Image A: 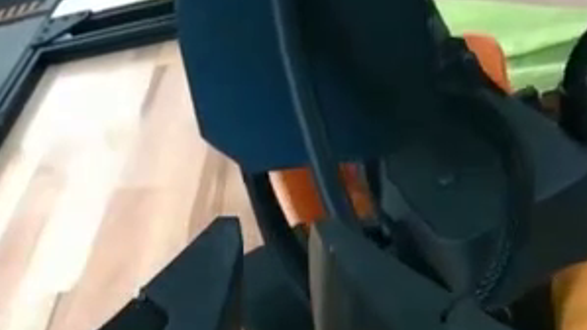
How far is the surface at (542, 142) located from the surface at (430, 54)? 2.4 inches
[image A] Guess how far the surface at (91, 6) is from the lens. 30.6 inches
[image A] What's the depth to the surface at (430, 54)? 5.7 inches
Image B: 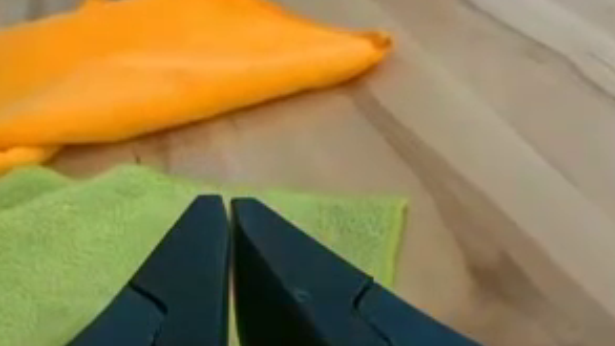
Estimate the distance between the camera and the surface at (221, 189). 12.9 inches
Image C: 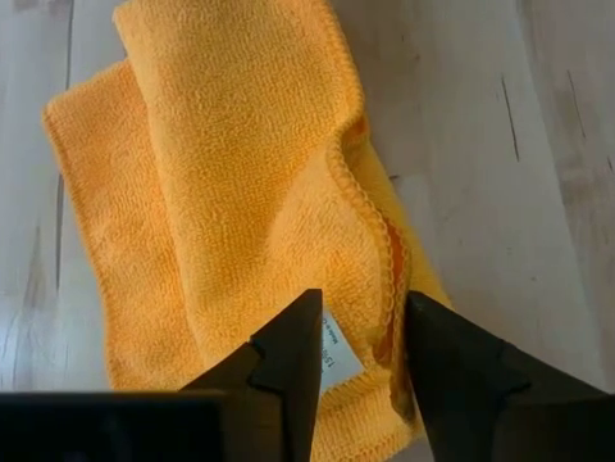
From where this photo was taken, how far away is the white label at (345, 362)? 4.6 inches
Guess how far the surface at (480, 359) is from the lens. 2.6 inches
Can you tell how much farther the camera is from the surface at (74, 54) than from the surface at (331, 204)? 4.1 inches
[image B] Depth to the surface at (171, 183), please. 13.1 inches
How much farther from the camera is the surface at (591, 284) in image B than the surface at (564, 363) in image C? 5.4 inches
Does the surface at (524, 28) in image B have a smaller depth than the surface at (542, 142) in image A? nope
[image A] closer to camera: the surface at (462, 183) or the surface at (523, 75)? the surface at (462, 183)
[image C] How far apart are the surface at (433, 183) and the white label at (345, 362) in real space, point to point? 3.2 inches
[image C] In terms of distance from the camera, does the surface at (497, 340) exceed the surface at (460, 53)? nope
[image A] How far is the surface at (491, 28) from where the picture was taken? 20.6 inches
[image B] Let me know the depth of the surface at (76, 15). 18.0 inches
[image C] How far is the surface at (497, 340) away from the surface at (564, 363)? 3.3 inches
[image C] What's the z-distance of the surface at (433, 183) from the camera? 6.3 inches
